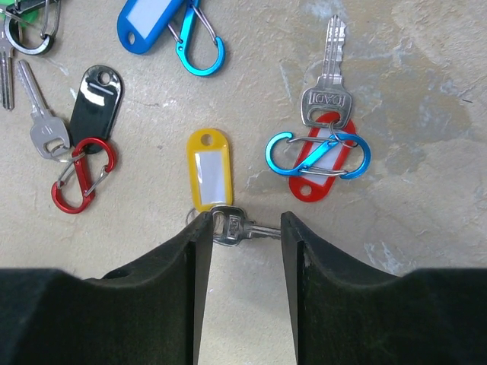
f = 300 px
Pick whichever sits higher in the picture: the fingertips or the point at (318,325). The fingertips
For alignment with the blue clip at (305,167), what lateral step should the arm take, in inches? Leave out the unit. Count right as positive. 1.2
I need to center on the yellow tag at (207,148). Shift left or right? left
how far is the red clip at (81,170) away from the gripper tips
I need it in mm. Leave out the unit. 96
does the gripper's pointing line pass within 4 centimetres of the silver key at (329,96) Nope
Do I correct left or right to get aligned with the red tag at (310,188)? right
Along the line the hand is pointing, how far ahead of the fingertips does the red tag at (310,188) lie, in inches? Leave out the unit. 0.7
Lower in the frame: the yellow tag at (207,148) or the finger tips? The finger tips
